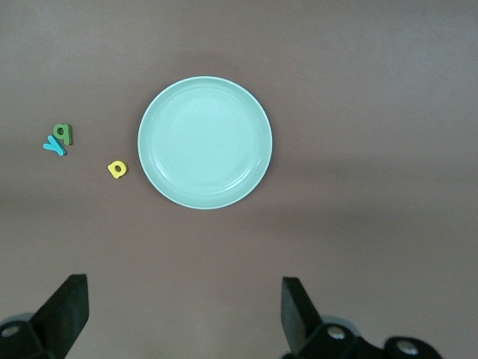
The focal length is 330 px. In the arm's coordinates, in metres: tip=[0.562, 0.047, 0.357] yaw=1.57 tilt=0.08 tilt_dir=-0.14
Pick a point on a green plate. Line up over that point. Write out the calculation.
Green plate: pixel (205, 142)
Spot straight below the gripper: (202, 157)
Gap right in the image: about 0.005 m
Gap up in the image: about 0.023 m
Image right, in the arm's axes = (cos(yaw), sin(yaw)) = (cos(1.57), sin(1.57)) = (0.001, 1.000)
Image up, in the arm's axes = (-sin(yaw), cos(yaw)) = (-1.000, 0.001)
Move = gap right * image right + gap up * image up = 0.005 * (0.001, 1.000) + 0.023 * (-1.000, 0.001) = (-0.023, 0.005) m
Goal = tip + move = (0.562, 0.047) + (-0.023, 0.005) = (0.539, 0.052) m
Length of the move = sqrt((-0.023)^2 + 0.005^2) = 0.024 m
Already lined up (within 0.02 m)? 0.024 >= 0.02, so no
